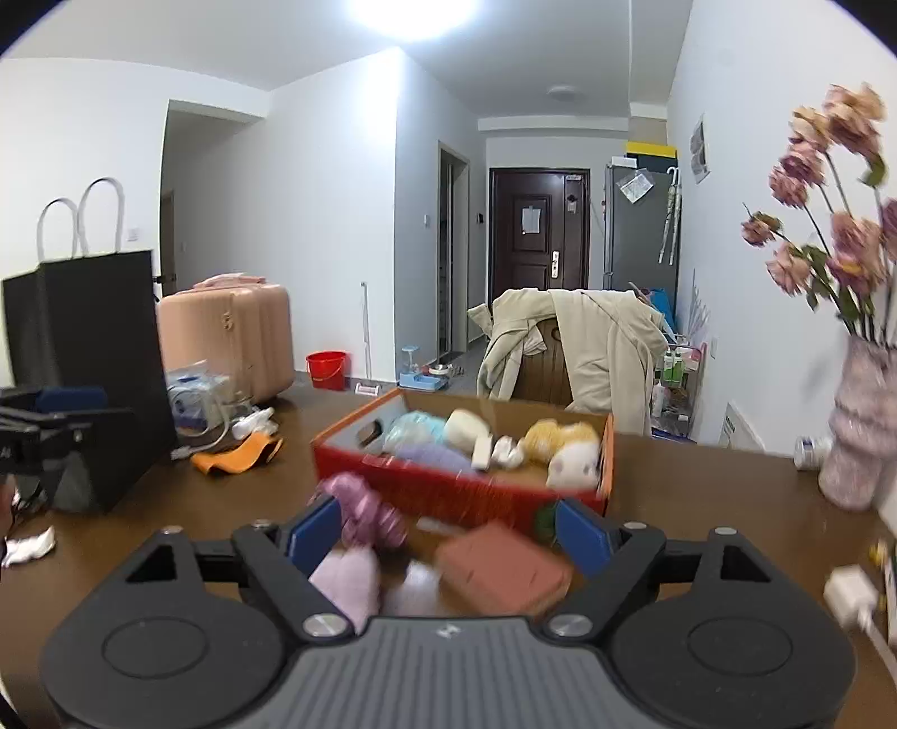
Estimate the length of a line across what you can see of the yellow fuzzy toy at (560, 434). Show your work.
Actual size ≈ 9.7 cm
Edge pixels: (520, 452), (587, 423)
Size in the image = √((587 − 520)² + (452 − 423)²) = 73 px
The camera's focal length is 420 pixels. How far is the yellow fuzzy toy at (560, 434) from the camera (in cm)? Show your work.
Distance from the camera = focal length × actual size / size in the image = 420 × 9.7 / 73 = 55.8 cm
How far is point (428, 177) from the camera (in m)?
3.031
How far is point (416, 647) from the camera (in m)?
0.050
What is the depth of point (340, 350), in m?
3.169
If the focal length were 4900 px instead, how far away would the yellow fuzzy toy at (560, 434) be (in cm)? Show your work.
Distance from the camera = focal length × actual size / size in the image = 4900 × 9.7 / 73 = 651.1 cm
